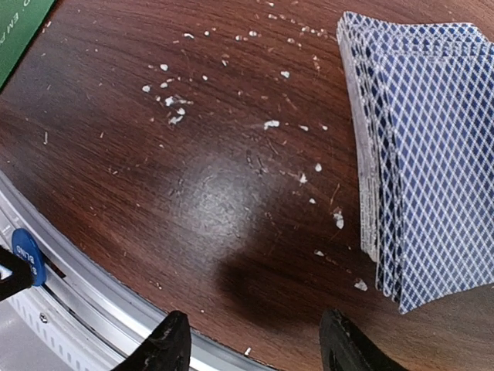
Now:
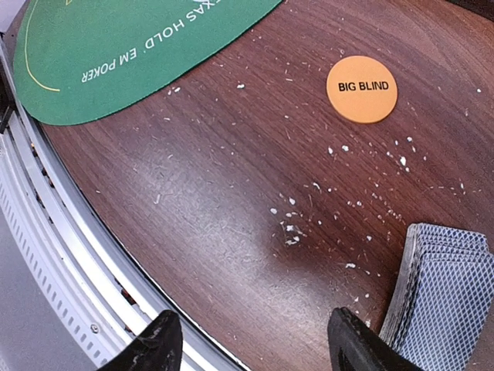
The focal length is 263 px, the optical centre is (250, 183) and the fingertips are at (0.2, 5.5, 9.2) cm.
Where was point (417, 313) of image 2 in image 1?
[407, 158]
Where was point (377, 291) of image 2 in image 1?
[332, 155]
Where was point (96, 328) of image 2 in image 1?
[45, 318]
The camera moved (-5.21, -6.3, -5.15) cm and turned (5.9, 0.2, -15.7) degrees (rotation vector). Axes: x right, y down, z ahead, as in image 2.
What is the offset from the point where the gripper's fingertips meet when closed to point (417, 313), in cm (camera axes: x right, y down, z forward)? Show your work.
Same point in image 1: (407, 158)
Lens distortion: too large to triangulate
Depth by eye ≈ 11.8 cm
Right of the camera ≈ 9.7 cm
Down from the camera ≈ 7.5 cm
Offset = (right, down, depth) - fingertips = (9.7, 7.5, 11.8) - (0.2, 5.5, 9.2) = (9.5, 2.0, 2.6) cm
Between the fingers? no
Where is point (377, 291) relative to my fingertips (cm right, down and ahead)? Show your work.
Same point in image 1: (332, 155)
Lens distortion: too large to triangulate
Depth by eye ≈ 15.1 cm
Right of the camera ≈ 8.4 cm
Down from the camera ≈ 7.1 cm
Offset = (right, down, depth) - fingertips = (8.4, 7.1, 15.1) - (0.2, 5.5, 9.2) = (8.2, 1.6, 5.9) cm
Between the fingers? no
